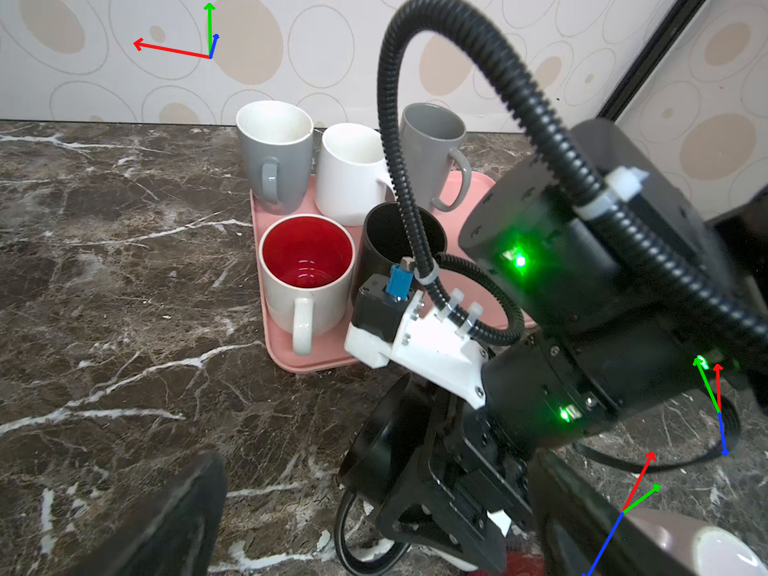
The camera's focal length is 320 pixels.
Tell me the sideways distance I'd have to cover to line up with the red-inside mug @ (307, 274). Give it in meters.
left: 0.067
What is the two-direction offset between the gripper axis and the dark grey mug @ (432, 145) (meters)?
right: 0.072 and up: 0.059
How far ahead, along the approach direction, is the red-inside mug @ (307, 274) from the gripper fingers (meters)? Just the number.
0.251
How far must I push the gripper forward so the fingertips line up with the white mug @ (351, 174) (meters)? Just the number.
0.317
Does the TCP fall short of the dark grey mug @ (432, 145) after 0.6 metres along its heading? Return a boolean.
false
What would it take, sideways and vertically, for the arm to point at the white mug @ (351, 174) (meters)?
left: 0.022 and up: 0.032
